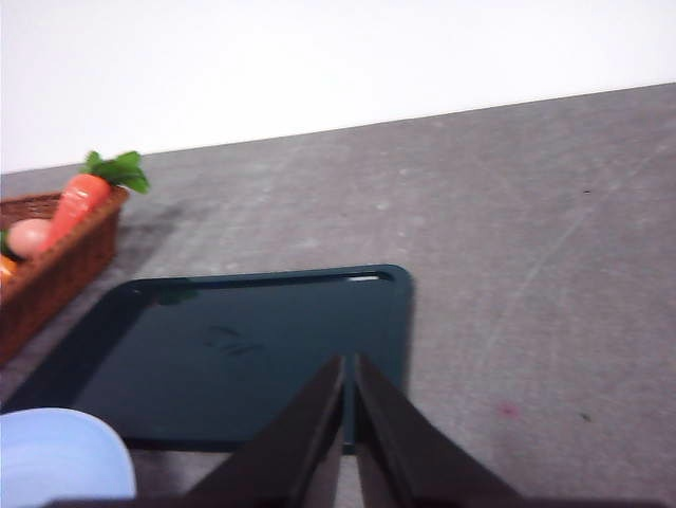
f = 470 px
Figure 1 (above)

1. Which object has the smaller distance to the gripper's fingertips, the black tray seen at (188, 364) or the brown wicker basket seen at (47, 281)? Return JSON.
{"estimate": "black tray"}
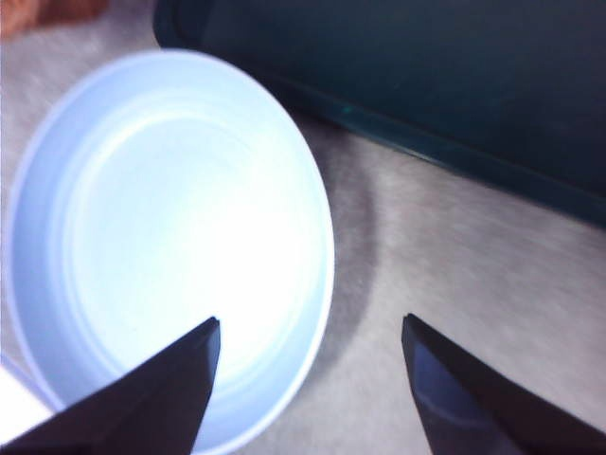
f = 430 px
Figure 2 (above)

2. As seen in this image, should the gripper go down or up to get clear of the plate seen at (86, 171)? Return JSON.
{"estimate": "down"}
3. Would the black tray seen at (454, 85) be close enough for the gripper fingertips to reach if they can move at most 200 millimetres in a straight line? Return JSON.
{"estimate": true}
